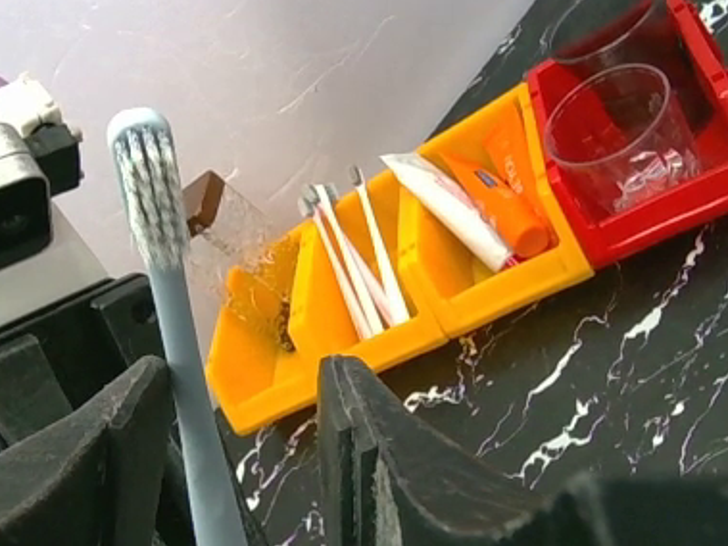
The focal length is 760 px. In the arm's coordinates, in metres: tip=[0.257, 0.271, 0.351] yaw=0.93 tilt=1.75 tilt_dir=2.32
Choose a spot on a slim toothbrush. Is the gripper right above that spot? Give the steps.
Slim toothbrush: pixel (139, 133)
Spot straight below the gripper: below the picture
Gap right in the picture ≈ 0.026 m
Gap up in the picture ≈ -0.004 m
Picture right, in the arm's axes = (cos(yaw), sin(yaw)) = (cos(0.93), sin(0.93)) = (0.598, 0.802)
Picture up, in the arm's axes = (-sin(yaw), cos(yaw)) = (-0.802, 0.598)
Move = gap right × picture right + gap up × picture up = 0.026 × (0.598, 0.802) + (-0.004) × (-0.802, 0.598) = (0.019, 0.018) m
Target = tip + move = (0.257, 0.271) + (0.019, 0.018) = (0.276, 0.289) m
Distance to move = √(0.019² + 0.018²) = 0.026 m
Lined up (within 0.02 m)? 0.026 ≥ 0.02, so no
